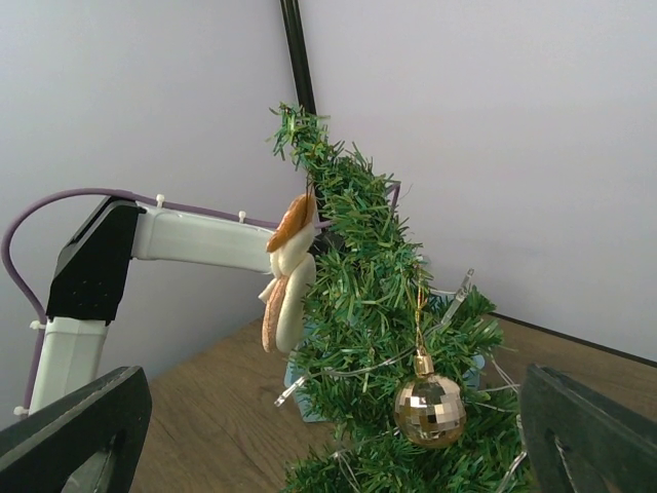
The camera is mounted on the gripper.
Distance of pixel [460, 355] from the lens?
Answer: 0.23m
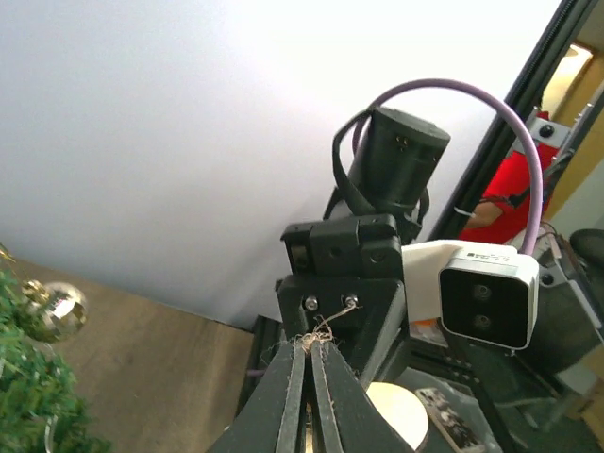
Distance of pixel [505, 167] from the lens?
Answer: 0.70m
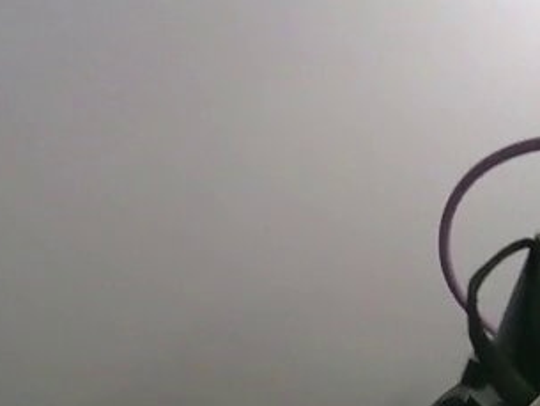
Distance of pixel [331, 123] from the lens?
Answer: 0.73m
